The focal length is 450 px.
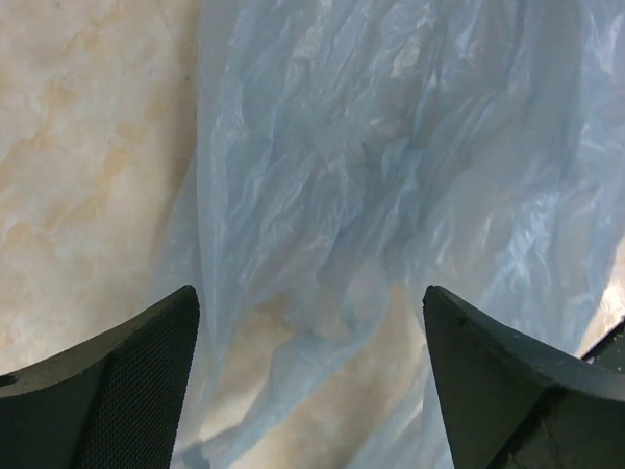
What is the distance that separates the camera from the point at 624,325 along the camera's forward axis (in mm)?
293

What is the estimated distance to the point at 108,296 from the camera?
20.3 centimetres

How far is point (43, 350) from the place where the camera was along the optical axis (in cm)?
19.8

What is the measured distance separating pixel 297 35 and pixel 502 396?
18.4 centimetres

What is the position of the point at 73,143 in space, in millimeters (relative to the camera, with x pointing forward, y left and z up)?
(192, 103, 39)

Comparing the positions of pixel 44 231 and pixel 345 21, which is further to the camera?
pixel 345 21

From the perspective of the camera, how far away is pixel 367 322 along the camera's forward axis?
0.788 ft

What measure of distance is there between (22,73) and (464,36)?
21.0 centimetres

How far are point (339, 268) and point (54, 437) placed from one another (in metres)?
0.17

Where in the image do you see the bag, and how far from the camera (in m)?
(404, 146), 0.235 m

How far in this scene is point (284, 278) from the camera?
0.739ft

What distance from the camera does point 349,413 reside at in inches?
9.59

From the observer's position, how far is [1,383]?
0.08m

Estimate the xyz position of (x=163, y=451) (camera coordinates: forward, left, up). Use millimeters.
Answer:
(113, 38, -55)

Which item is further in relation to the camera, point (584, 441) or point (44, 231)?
point (44, 231)

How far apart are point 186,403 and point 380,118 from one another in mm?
172

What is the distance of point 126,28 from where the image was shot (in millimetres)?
193

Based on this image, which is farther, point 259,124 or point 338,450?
point 338,450
